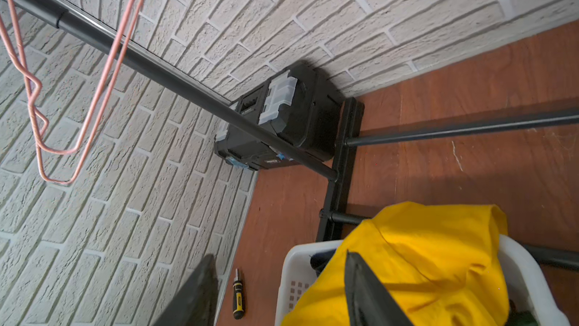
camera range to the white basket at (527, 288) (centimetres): 21.4
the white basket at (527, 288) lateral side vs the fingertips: right
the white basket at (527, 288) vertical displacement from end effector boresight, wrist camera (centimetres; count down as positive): 12.4
